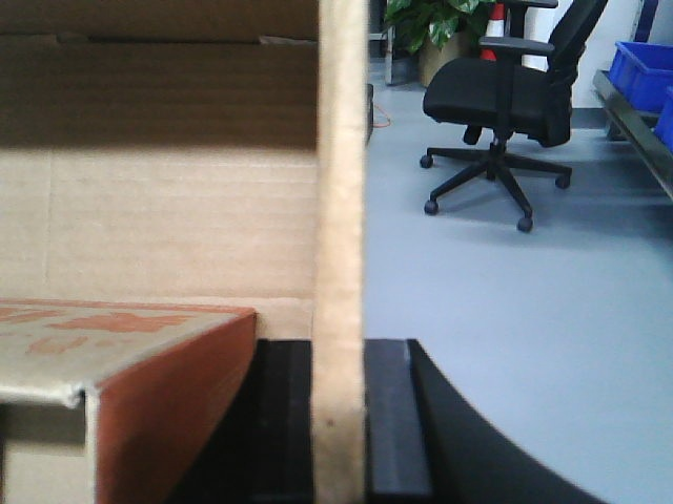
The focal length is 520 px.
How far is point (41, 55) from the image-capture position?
10.97 inches

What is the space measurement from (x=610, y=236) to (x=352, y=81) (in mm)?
2206

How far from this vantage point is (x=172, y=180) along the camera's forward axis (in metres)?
0.263

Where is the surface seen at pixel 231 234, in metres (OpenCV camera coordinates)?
(-0.051, 0.000, 0.257)

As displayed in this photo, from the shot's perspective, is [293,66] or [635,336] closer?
[293,66]

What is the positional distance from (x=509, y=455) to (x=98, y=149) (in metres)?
0.254

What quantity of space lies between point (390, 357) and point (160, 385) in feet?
0.333

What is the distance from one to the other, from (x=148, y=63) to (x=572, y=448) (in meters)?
1.365

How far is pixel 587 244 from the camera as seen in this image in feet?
6.495

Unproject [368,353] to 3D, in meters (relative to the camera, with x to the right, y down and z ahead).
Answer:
(0.006, 0.021, 0.094)

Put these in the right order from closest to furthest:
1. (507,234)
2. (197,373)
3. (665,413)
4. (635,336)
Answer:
1. (197,373)
2. (665,413)
3. (635,336)
4. (507,234)

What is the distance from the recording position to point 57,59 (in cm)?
27.6

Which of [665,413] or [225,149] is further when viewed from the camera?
[665,413]

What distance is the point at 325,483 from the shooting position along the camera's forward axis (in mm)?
72

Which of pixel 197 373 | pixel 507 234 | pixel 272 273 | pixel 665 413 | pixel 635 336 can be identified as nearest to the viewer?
pixel 197 373

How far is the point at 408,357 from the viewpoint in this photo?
94 millimetres

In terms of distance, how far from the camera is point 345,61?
0.296 ft

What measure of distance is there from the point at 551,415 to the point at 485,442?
4.827ft

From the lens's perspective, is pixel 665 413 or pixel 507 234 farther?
pixel 507 234

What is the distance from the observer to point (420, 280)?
72.05 inches

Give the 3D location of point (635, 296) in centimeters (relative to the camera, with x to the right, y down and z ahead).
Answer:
(99.9, 20.5, 173.4)

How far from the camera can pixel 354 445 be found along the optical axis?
0.073m

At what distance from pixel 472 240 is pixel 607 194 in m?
0.762
